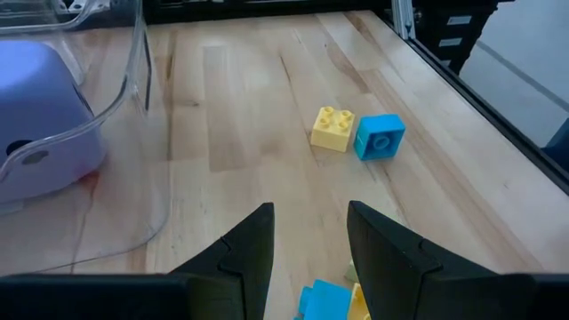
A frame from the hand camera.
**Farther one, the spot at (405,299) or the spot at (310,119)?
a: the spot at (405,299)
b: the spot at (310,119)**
b

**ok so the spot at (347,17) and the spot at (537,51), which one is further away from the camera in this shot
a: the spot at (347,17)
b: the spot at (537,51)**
b

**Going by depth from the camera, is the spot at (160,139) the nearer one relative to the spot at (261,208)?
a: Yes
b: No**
b

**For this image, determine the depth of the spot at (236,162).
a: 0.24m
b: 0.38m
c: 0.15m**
a

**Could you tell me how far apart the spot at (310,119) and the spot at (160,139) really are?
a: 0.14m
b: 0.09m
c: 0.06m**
a

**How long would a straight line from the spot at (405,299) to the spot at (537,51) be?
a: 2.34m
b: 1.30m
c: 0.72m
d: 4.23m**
a

